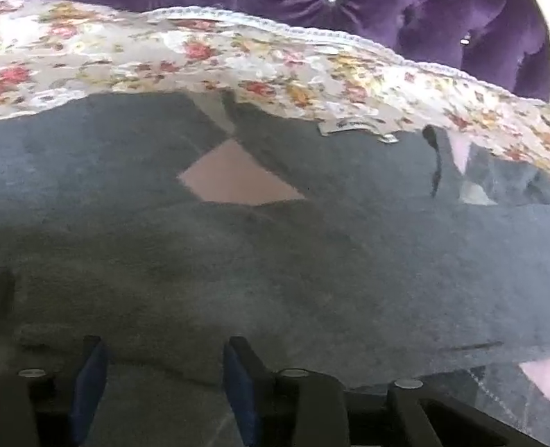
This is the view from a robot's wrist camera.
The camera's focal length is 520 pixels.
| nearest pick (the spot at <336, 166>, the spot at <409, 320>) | spot at <409, 320> |
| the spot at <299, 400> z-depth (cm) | 9.3 |
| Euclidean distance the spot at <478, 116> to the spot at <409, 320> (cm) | 33.0 |
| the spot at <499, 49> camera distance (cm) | 57.9 |
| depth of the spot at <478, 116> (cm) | 47.9 |
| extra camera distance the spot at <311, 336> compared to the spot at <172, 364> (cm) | 3.0 |
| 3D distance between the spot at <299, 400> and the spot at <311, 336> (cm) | 10.4 |
